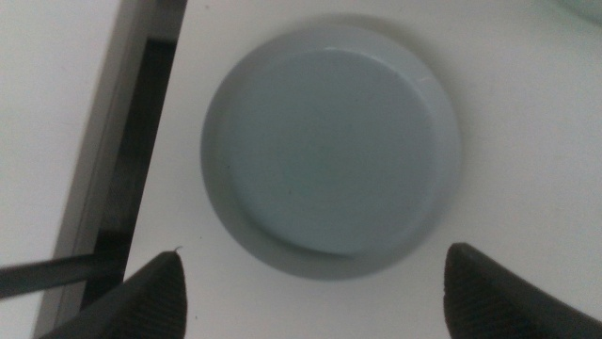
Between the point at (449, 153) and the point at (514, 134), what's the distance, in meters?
0.050
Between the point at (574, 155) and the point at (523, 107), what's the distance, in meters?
0.049
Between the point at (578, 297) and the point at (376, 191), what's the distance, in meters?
0.153
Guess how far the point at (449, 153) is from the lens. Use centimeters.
31.3
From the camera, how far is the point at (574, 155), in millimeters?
308
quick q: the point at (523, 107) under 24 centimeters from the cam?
Nope
